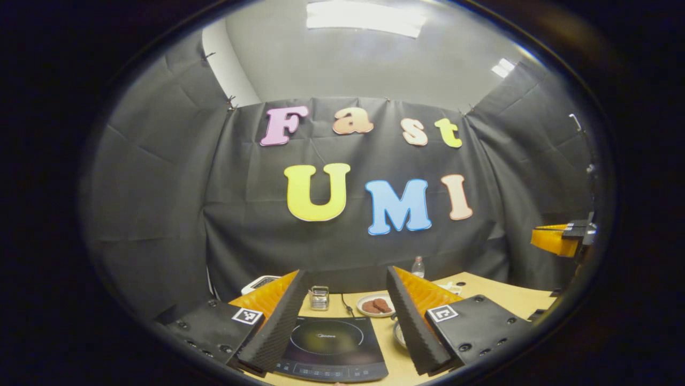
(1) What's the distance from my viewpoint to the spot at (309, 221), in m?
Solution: The depth is 0.842 metres.
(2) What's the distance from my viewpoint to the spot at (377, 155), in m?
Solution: The depth is 0.963 metres.
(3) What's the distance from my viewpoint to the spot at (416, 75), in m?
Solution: The depth is 1.611 metres.
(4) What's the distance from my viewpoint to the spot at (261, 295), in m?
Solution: The depth is 0.091 metres.
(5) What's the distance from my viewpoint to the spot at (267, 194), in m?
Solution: The depth is 0.856 metres.
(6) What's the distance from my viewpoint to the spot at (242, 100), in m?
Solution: The depth is 1.615 metres.
